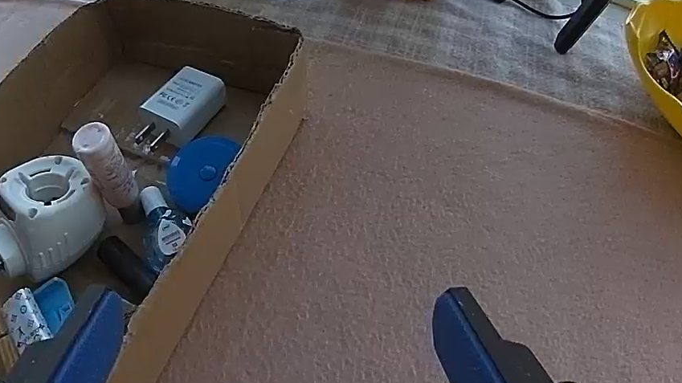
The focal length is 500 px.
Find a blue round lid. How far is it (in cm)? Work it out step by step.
Pixel: (200, 163)
Edges: (174, 203), (219, 136)
Size in pixels = sqrt((219 - 174)**2 + (203 - 136)**2) = 81 px
Actual size ~ 4.7 cm
Depth = focal length * actual size / size in pixels = 500 * 4.7 / 81 = 29.0 cm
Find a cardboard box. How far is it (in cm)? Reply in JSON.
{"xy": [124, 43], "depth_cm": 36.4}
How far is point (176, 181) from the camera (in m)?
0.276
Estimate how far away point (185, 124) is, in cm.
29.1
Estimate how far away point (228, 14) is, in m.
0.300
